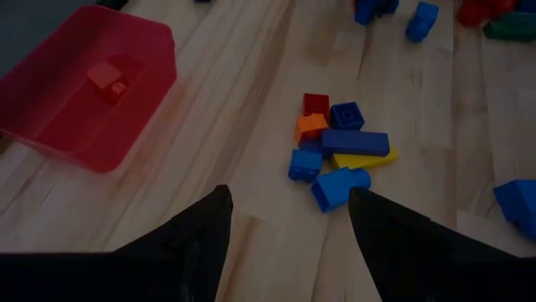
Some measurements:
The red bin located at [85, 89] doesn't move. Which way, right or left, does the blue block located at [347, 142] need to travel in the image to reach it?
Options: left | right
left
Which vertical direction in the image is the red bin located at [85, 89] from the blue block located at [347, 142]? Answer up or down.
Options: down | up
up
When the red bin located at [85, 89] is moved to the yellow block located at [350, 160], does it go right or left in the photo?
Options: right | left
right
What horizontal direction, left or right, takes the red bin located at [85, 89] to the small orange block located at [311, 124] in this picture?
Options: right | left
right
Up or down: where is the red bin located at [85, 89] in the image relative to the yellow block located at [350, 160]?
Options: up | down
up
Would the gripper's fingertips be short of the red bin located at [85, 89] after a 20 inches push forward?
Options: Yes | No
No
